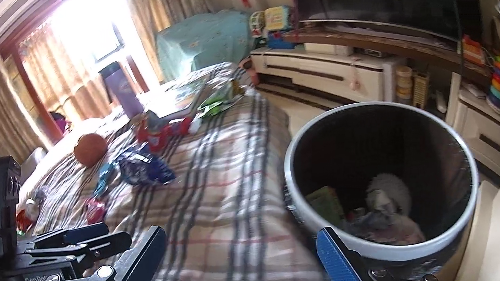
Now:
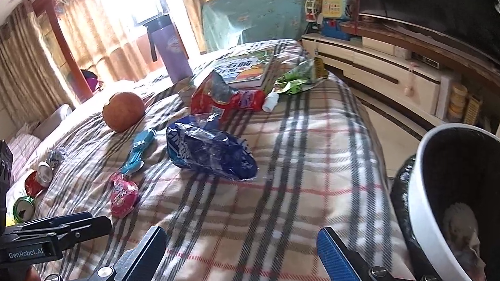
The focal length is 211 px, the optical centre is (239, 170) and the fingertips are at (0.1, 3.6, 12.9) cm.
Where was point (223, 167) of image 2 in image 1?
[149, 177]
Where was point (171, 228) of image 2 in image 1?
[126, 226]
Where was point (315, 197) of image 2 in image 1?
[216, 188]
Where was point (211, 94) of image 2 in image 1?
[149, 127]
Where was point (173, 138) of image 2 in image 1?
[122, 164]
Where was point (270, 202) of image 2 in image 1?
[186, 196]
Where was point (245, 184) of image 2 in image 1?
[171, 188]
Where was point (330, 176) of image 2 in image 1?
[228, 172]
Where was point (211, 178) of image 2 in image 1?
[150, 188]
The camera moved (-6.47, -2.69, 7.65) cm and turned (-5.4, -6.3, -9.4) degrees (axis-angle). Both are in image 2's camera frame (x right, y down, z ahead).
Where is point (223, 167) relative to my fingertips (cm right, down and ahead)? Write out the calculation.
In image 1: (149, 177)
Lens distortion: too large to triangulate
Depth by eye ≈ 16.0 cm
Right of the camera = (x − centre x) × depth / focal length = (223 − 239) × 16.0 / 211 = -1.2 cm
Down from the camera = (y − centre y) × depth / focal length = (167 − 170) × 16.0 / 211 = -0.2 cm
Offset = (right, down, depth) − fingertips = (-1.2, -0.2, 16.0) − (0.1, 3.6, 12.9) = (-1.3, -3.8, 3.1) cm
Would the fingertips close on that exact spot? no
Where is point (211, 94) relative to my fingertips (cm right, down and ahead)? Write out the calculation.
In image 1: (149, 127)
Lens distortion: too large to triangulate
Depth by eye ≈ 24.4 cm
Right of the camera ≈ -3.4 cm
Down from the camera ≈ -9.4 cm
Offset = (right, down, depth) − fingertips = (-3.4, -9.4, 24.4) − (0.1, 3.6, 12.9) = (-3.5, -13.0, 11.5) cm
Would the fingertips close on that exact spot? no
